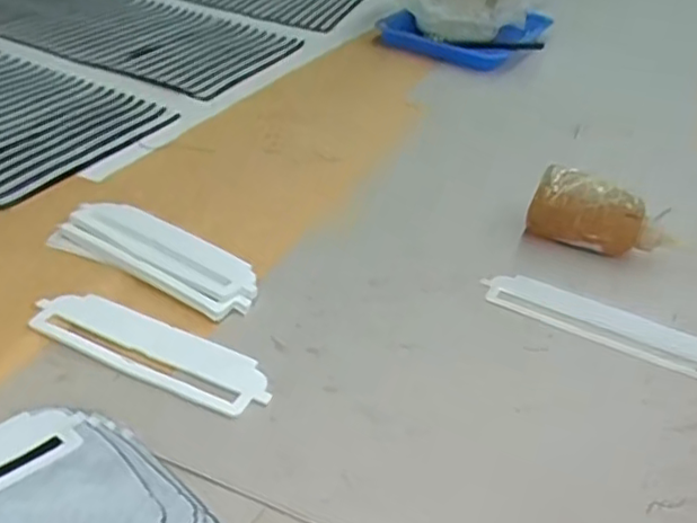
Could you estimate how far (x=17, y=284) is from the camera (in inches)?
21.07

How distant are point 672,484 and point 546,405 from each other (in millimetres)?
89

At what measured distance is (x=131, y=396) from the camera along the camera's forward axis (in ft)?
1.501

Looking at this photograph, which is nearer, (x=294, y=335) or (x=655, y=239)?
(x=294, y=335)

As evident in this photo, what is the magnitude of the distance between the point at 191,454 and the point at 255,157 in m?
0.405

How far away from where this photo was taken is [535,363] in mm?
512

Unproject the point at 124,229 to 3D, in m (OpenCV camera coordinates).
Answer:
(-0.189, -0.027, 0.583)

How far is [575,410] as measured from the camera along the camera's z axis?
18.62 inches

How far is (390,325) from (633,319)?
196mm

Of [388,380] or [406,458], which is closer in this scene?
[406,458]

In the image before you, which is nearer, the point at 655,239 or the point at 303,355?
the point at 303,355

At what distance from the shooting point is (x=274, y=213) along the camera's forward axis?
0.657 meters

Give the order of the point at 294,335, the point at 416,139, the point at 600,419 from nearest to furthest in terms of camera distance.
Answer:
1. the point at 600,419
2. the point at 294,335
3. the point at 416,139

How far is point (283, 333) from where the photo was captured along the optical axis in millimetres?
517

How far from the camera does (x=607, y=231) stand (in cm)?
60.4

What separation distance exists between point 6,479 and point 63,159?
0.381 m

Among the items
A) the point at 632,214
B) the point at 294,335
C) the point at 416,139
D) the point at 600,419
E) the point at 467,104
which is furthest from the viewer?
the point at 467,104

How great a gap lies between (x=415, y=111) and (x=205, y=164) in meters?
0.296

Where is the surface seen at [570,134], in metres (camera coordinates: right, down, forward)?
(0.296, -0.170, 0.922)

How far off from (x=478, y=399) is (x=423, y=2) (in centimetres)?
64.7

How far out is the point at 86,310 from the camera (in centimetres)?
51.2

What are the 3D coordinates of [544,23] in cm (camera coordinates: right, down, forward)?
(30.7, -37.4, 108.2)

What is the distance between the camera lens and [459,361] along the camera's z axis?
1.675 ft
